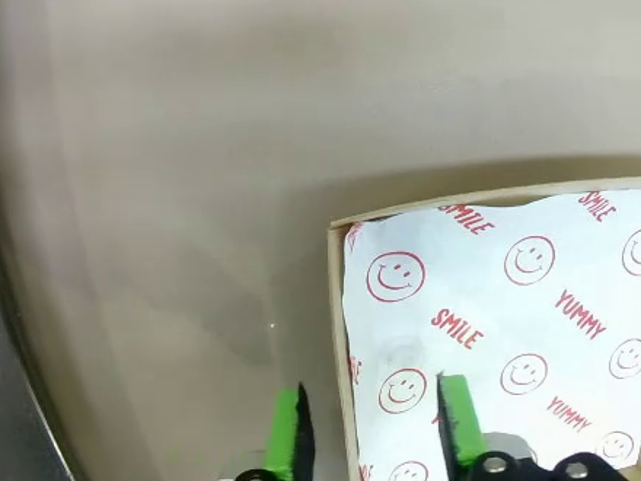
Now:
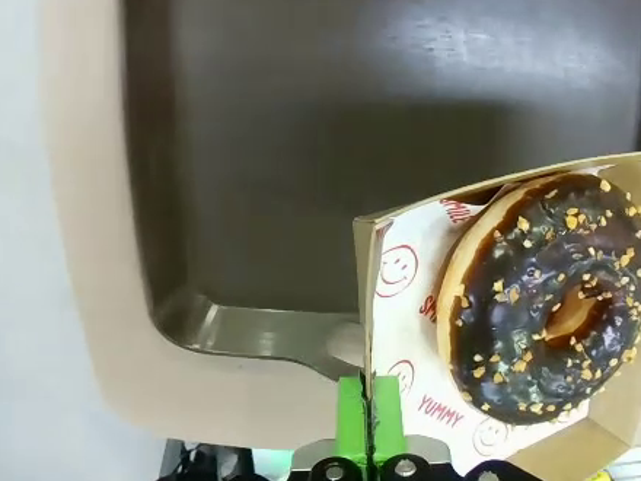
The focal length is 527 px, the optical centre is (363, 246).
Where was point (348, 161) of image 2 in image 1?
out of view
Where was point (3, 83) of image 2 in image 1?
out of view
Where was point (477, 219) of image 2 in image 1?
moved
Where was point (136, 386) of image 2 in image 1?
out of view
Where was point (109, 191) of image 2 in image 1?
out of view
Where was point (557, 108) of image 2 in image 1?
out of view
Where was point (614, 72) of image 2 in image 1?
out of view
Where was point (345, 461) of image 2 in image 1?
on the gripper
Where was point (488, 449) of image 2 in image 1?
out of view
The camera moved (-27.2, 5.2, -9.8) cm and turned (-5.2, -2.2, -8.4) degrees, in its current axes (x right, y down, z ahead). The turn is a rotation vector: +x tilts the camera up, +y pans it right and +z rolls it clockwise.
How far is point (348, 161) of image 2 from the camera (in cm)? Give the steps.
Match in image 1: out of view, so can't triangulate
Depth ≈ 27.3 cm
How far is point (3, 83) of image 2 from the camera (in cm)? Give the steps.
Match in image 1: out of view, so can't triangulate
Depth ≈ 25.6 cm
